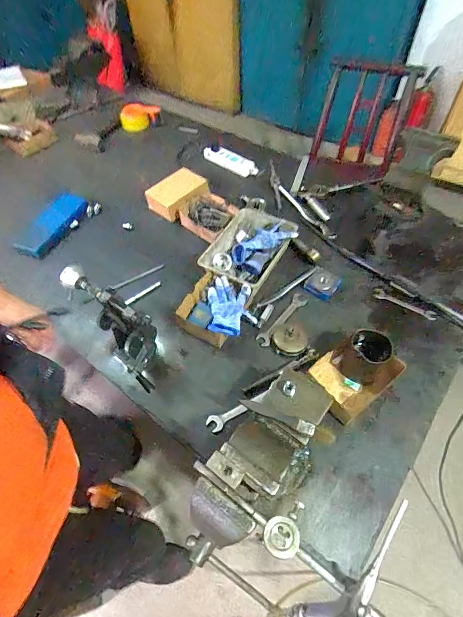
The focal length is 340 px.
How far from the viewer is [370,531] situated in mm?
563

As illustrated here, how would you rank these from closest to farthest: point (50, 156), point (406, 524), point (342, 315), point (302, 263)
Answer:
1. point (342, 315)
2. point (302, 263)
3. point (406, 524)
4. point (50, 156)

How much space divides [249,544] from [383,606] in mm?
392

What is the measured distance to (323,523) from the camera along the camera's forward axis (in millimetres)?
571

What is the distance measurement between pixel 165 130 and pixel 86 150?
1.017ft

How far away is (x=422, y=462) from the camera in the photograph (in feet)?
3.56

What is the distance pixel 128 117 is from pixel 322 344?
4.069ft

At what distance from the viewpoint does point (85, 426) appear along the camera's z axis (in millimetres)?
793

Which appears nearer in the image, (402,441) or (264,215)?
(402,441)

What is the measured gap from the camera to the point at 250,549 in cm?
101.2

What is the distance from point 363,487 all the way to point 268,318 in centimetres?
40.0

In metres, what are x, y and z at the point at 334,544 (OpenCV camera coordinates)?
(0.170, 0.388, 0.558)

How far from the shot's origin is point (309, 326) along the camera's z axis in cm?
77.4

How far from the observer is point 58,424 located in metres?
0.52

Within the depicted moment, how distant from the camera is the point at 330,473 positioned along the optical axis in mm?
607

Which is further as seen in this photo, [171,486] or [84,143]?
[84,143]

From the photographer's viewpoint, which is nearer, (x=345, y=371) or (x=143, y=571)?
(x=345, y=371)

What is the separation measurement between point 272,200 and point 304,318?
484 millimetres

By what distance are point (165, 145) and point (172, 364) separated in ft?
3.36

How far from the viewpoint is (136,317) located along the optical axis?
2.063ft

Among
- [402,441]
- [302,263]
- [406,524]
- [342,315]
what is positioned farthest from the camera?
[406,524]

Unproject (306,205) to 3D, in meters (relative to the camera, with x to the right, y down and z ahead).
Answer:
(0.232, -0.322, 1.057)

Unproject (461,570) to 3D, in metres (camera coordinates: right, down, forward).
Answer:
(0.677, 0.772, 0.998)
